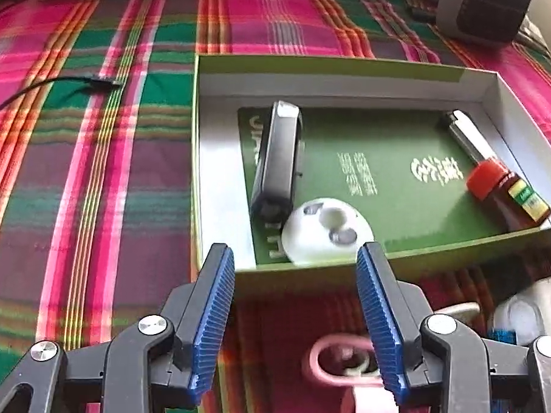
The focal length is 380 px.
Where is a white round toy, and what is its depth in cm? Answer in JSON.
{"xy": [325, 230], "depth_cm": 16.6}
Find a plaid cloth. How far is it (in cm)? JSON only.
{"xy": [55, 230], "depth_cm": 16.5}
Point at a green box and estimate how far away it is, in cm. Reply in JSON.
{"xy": [413, 90], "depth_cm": 27.7}
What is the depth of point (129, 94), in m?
0.241
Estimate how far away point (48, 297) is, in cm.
14.1
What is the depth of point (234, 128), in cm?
23.2
